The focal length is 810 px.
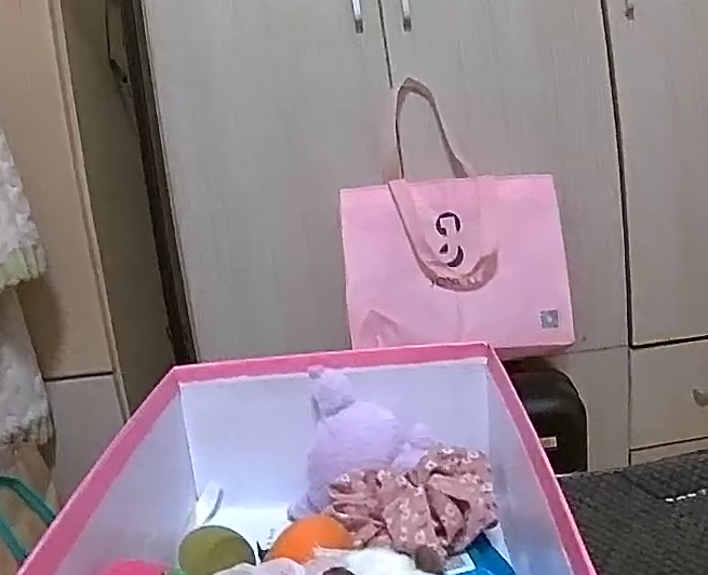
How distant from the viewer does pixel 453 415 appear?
496mm

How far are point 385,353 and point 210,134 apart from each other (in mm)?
774

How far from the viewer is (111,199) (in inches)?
54.34

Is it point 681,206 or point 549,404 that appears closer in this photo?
point 549,404

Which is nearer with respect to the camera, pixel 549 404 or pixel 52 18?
pixel 549 404

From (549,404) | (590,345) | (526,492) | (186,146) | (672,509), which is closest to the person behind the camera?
(526,492)

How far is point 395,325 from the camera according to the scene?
1106mm

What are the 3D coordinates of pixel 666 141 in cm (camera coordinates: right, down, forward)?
(49.9, -24.8, 122.2)

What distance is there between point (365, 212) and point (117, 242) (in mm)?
489

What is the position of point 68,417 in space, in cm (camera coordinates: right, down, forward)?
(-51.1, 22.3, 137.0)

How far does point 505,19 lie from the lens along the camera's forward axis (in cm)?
117.5

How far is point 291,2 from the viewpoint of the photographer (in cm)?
115.4

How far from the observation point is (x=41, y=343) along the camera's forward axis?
1339 millimetres

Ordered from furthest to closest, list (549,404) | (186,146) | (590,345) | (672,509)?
(590,345)
(186,146)
(549,404)
(672,509)

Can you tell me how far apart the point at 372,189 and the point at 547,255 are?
265 mm

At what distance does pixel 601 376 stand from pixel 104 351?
84.5 centimetres

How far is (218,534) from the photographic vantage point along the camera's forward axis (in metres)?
0.43

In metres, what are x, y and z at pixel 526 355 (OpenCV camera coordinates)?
(0.241, 0.090, 1.108)

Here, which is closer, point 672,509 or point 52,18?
point 672,509

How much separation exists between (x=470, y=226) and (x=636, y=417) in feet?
1.56

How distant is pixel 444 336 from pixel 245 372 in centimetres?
62.7

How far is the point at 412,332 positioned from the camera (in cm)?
110.3

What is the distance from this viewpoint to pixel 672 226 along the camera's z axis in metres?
1.25
